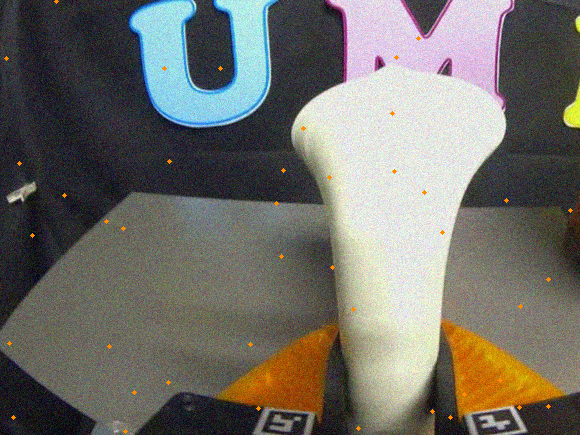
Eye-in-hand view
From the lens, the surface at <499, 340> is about 19.5 centimeters away.
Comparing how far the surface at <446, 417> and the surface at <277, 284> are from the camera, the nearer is the surface at <446, 417>.
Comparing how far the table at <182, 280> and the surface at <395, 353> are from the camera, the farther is the table at <182, 280>.
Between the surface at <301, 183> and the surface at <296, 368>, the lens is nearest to the surface at <296, 368>.
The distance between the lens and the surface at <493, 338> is 19.8 centimeters.
